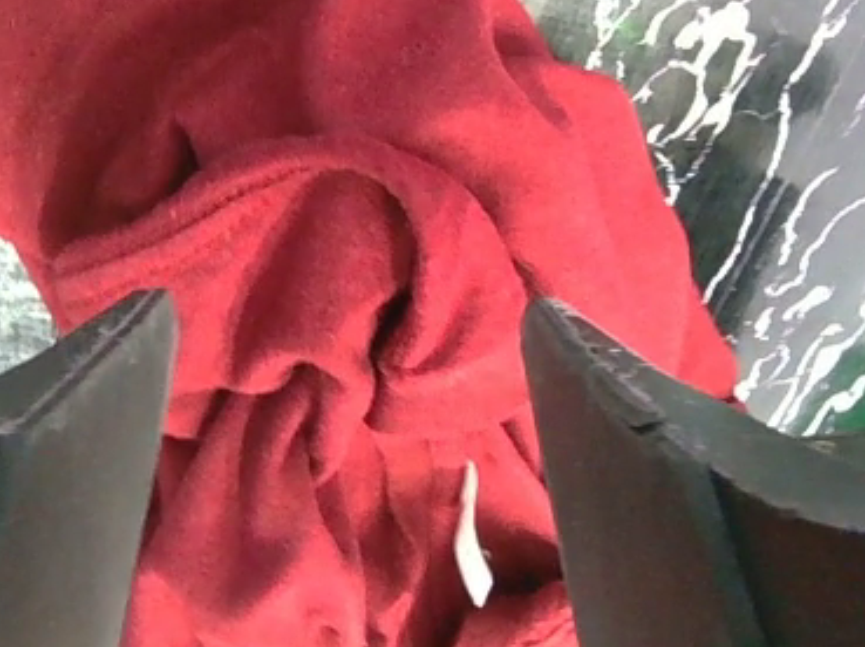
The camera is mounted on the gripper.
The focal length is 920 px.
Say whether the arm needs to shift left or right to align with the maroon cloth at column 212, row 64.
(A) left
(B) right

A

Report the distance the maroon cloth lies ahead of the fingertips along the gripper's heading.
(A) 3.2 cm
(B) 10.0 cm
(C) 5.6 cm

C

